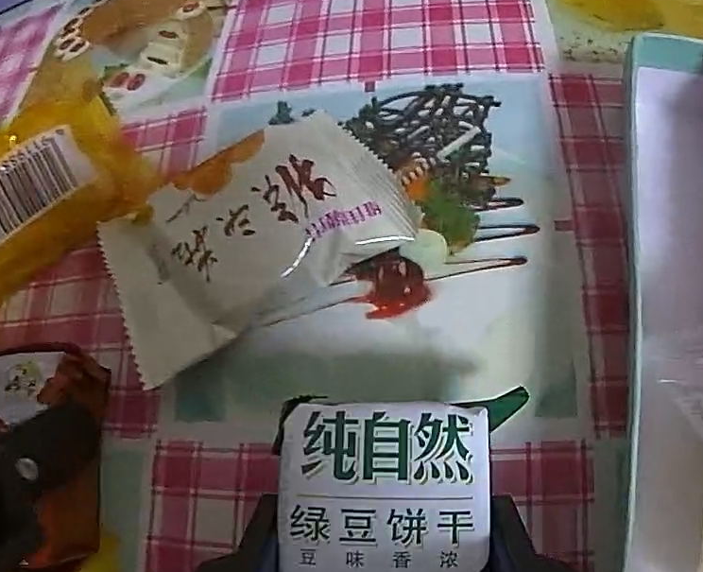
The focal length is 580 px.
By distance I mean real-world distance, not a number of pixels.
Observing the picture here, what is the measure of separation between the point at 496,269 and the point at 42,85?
237 mm

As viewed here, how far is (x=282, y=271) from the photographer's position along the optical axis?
15.1 centimetres

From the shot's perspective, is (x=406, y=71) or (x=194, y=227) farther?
(x=406, y=71)

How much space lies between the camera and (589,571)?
120mm

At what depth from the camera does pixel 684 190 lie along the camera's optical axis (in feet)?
0.49

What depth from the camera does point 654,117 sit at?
0.16 metres

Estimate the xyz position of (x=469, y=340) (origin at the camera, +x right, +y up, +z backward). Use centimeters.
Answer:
(3.1, -1.4, -15.1)

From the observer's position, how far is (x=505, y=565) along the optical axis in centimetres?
8.8

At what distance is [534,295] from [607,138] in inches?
2.41

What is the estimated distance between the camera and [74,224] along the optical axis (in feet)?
0.58

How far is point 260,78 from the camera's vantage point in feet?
0.69

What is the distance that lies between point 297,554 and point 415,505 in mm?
23

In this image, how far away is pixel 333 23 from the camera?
21.5 centimetres

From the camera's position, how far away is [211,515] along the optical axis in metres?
0.15

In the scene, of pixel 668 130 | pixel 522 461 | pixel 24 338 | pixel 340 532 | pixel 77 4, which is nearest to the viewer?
pixel 340 532

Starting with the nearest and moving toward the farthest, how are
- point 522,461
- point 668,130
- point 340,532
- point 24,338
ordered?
point 340,532, point 522,461, point 668,130, point 24,338

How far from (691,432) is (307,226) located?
111 millimetres

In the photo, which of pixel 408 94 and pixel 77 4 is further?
pixel 77 4

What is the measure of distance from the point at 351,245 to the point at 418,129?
5.4cm

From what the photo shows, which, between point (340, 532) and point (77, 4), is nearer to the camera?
point (340, 532)

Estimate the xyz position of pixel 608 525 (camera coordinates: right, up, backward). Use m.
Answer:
(0.063, -0.057, -0.123)

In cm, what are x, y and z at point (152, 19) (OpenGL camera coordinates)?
(-9.6, 13.0, -24.8)
